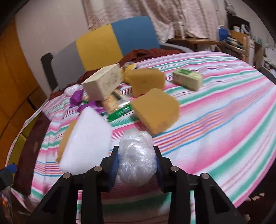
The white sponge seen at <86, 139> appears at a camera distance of 0.110m.
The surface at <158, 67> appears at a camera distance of 0.355m.
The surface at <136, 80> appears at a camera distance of 0.217m.
